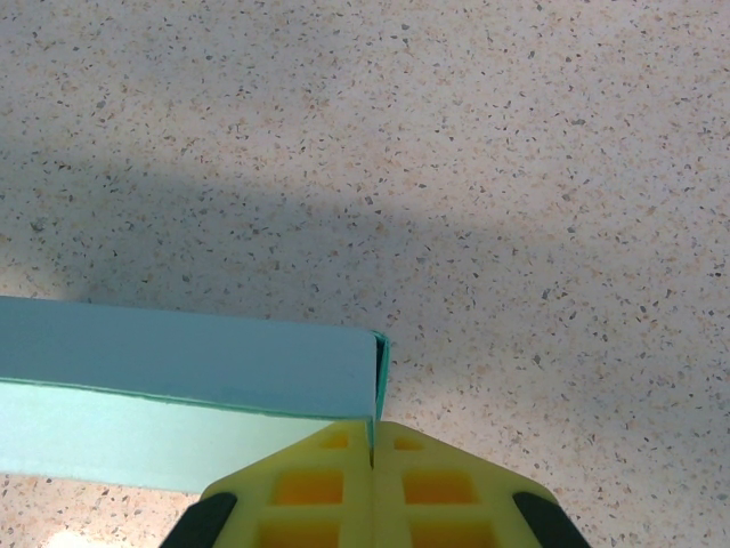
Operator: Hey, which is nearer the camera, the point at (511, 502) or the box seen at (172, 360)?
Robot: The point at (511, 502) sits closer.
